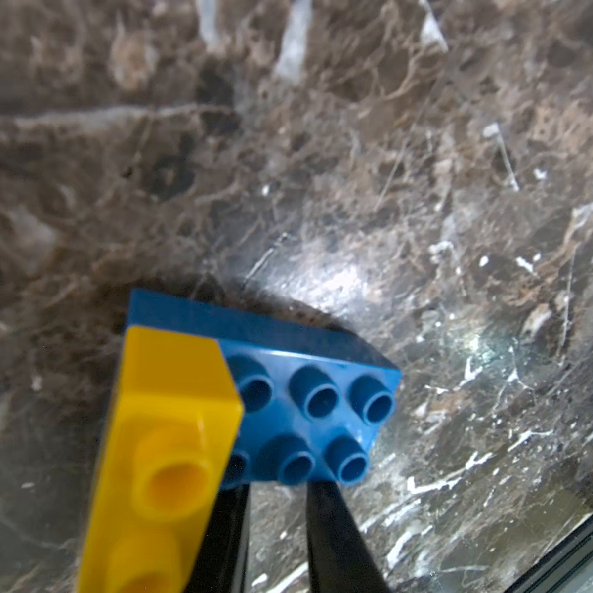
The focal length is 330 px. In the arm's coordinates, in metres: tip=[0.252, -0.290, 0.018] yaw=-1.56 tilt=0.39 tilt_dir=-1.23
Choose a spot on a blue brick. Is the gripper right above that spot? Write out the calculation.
Blue brick: pixel (316, 384)
Where the gripper would land: (268, 462)
Offset right in the image ≈ 0.003 m
Offset up in the image ≈ 0.040 m
Image right, in the arm's axes = (cos(yaw), sin(yaw)) = (cos(-1.56), sin(-1.56)) = (0.011, -1.000)
Image up, in the arm's axes = (-sin(yaw), cos(yaw)) = (1.000, 0.011)
Move = offset right × image right + offset up × image up = 0.003 × (0.011, -1.000) + 0.040 × (1.000, 0.011) = (0.040, -0.003) m
New position = tip + move = (0.252, -0.290) + (0.040, -0.003) = (0.292, -0.293) m
Length of the move = √(0.040² + (-0.003)²) = 0.040 m
Lined up (within 0.02 m)? 0.040 ≥ 0.02, so no
